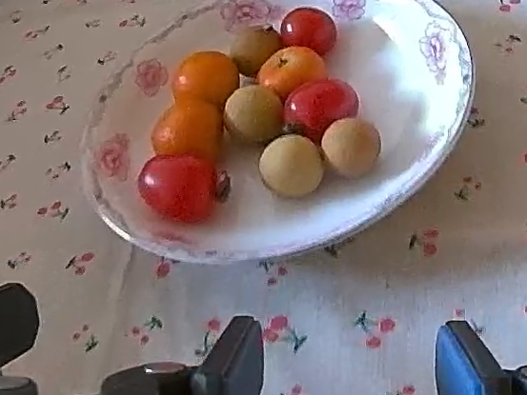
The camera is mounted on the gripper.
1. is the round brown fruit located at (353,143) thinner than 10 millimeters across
No
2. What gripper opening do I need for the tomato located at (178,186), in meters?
Around 0.036 meters
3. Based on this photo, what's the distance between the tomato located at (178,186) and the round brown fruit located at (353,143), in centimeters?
Around 7.5 centimeters
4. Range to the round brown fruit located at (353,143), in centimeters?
Around 29.5 centimeters
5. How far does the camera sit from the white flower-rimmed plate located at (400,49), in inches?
Around 13.7 inches
